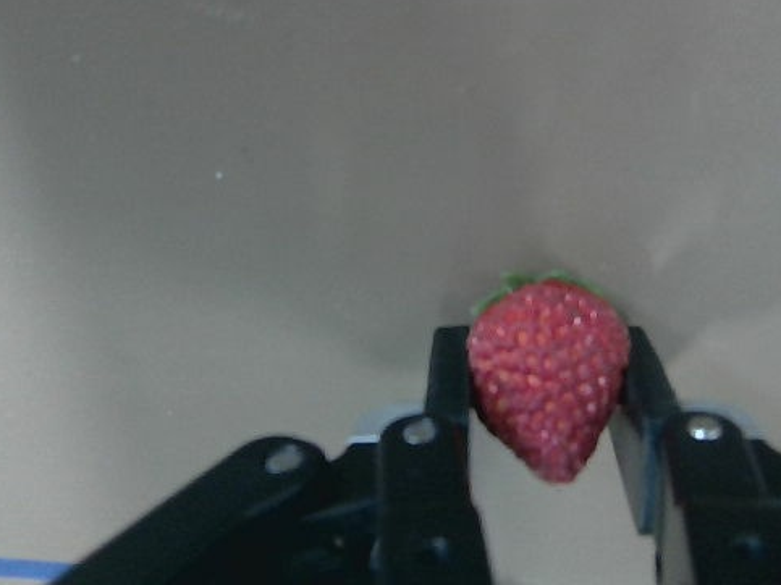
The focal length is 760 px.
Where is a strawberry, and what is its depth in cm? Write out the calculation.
Location: (547, 343)
Opposite edges: (505, 443), (585, 284)
Span in the image = √((585 - 505)² + (443 - 284)²) = 178 px
Real span ≈ 3.2 cm
Distance = focal length × real span / span in the image = 760 × 3.2 / 178 = 13.7 cm
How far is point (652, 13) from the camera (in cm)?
11.5
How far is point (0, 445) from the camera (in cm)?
17.5
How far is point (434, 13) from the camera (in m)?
0.115
